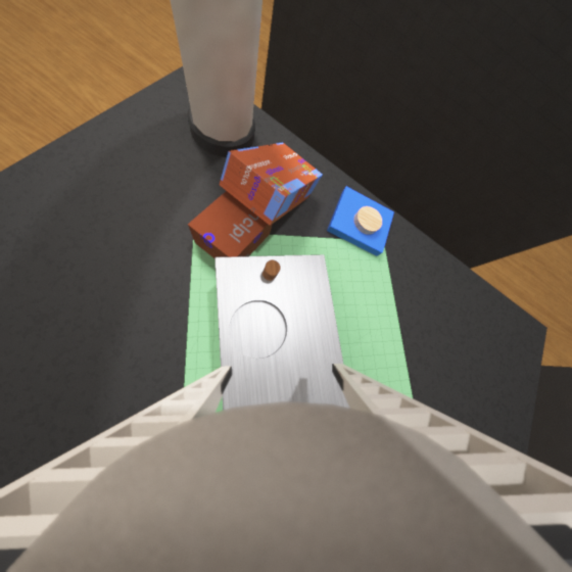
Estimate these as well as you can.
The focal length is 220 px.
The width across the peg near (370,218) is 38 millimetres.
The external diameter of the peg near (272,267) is 14 millimetres.
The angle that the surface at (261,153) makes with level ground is 26 degrees.
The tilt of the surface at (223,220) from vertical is 90 degrees.
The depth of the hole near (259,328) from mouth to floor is 6 millimetres.
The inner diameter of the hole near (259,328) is 49 millimetres.
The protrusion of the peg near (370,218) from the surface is 10 millimetres.
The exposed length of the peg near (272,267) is 16 millimetres.
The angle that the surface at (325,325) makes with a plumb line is 90 degrees.
